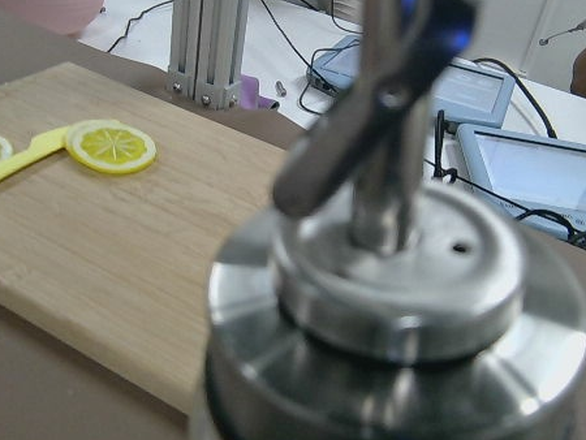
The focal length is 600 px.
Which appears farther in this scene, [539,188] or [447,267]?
[539,188]

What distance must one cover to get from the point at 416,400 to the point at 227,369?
1.72 inches

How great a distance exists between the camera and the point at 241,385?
0.141 metres

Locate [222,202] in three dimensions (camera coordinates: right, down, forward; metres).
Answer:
(-0.049, -0.012, 0.420)

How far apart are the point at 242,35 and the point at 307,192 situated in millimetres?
428

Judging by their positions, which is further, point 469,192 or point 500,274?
point 469,192

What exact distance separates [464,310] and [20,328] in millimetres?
268

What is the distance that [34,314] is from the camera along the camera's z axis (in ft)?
1.064

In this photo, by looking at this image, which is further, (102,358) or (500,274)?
(102,358)

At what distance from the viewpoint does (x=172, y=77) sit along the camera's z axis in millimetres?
563

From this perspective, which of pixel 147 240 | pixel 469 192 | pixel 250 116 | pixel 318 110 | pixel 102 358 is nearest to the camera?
pixel 102 358

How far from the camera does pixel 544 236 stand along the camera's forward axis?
479 mm

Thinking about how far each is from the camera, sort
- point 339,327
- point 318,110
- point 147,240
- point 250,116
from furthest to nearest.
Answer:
point 318,110 > point 250,116 > point 147,240 > point 339,327

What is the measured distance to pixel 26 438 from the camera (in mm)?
279

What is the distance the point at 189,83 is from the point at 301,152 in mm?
444

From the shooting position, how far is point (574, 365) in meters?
0.142

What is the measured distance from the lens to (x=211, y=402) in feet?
0.505

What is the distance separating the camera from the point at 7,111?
472 mm

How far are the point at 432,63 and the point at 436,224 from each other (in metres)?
0.052

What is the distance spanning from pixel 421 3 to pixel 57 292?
0.276 meters

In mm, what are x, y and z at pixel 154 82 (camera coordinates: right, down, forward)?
(-134, -133, 577)

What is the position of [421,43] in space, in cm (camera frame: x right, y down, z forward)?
(2.5, -3.5, 11.7)

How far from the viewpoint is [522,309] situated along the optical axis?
0.486 feet
